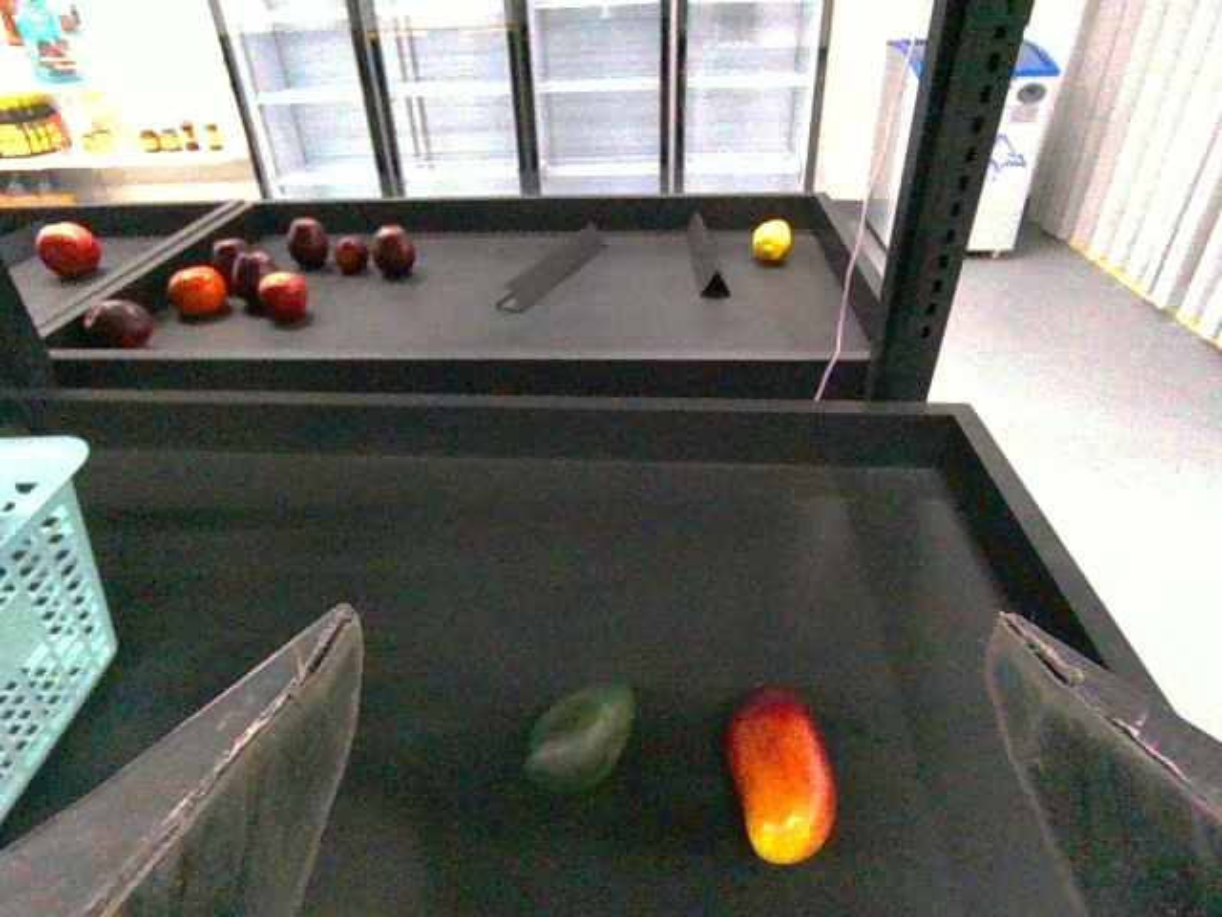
1. In the real world, how wide is the red-and-yellow elongated fruit? Tell me briefly.
Maybe 2.4 in.
2. Along its longest axis, how long is the red-and-yellow elongated fruit? Tell me briefly.
Looks like 4.4 in.
3. How much distance separates the camera from the apple at (65, 247)? Tell me briefly.
I'd estimate 54.8 in.
4. What's the depth to the basket? Tell me briefly.
About 21.6 in from the camera.
5. The red-and-yellow elongated fruit is how far from the camera? Tell me briefly.
Close to 19.4 in.
